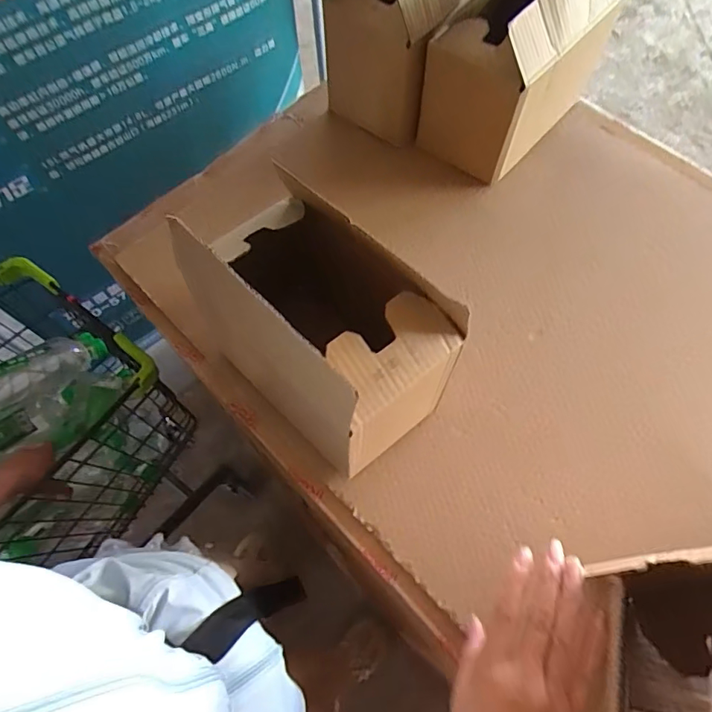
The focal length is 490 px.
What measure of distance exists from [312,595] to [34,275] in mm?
910

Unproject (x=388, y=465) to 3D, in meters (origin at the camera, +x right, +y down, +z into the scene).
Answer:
(0.035, 0.118, 0.531)

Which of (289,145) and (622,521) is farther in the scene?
(289,145)

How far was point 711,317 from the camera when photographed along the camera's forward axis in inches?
23.66

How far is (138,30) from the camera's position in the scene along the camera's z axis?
2.754ft

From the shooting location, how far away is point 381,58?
59.1cm

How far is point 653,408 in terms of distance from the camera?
569 millimetres

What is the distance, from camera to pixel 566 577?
0.323 m

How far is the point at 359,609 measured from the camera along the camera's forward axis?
1153mm

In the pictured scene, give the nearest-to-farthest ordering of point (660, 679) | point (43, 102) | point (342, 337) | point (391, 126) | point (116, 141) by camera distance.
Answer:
point (342, 337), point (660, 679), point (391, 126), point (43, 102), point (116, 141)

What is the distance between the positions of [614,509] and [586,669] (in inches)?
10.02

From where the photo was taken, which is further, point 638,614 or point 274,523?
point 274,523

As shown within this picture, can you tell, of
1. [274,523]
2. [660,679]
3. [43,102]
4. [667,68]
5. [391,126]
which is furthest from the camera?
[667,68]

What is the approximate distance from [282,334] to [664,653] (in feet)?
1.471

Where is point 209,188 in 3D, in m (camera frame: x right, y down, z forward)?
(-0.221, -0.252, 0.742)

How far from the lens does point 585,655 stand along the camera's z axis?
0.303 metres

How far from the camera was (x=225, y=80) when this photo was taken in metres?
0.987

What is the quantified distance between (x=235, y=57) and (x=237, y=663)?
3.324 feet

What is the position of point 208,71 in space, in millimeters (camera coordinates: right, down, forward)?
(-286, -555, 959)

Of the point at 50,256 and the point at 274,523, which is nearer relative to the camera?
the point at 50,256

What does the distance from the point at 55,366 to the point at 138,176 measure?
1.389 ft

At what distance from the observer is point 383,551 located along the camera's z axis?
501 millimetres

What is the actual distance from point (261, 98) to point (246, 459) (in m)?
0.891
